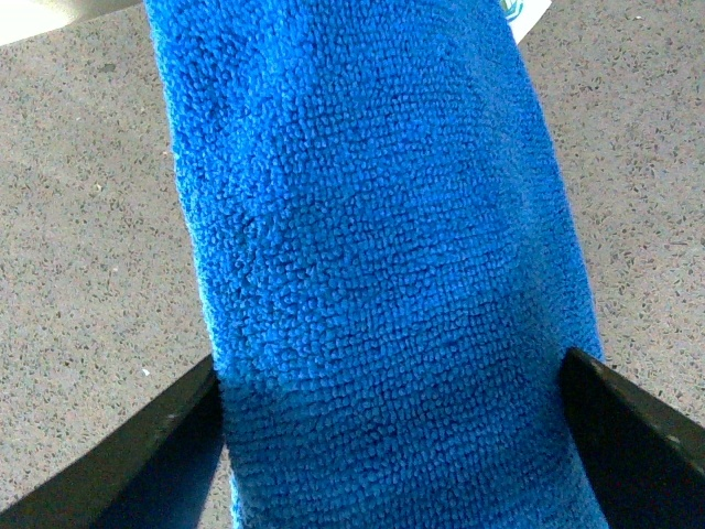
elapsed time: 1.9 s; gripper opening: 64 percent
What's the camera depth reading for pixel (199,496), in centimeters? Answer in JSON. -> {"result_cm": 8.3}
How far is pixel (640,196) from pixel (586,43), in centimeters? Answer in JSON. -> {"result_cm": 9.3}
which is deeper pixel (127,333) or pixel (640,196)
Answer in JSON. -> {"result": "pixel (127,333)"}
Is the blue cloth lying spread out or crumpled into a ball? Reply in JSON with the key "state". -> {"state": "spread out"}
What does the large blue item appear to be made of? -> It seems to be made of looped terry fabric.
How much is the distance from pixel (127,333) to the towel at (375,244), in centimeters? Answer in JSON. -> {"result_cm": 24.1}
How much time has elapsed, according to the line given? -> 1.9 s
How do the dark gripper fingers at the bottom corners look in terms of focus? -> Blurry and out of focus
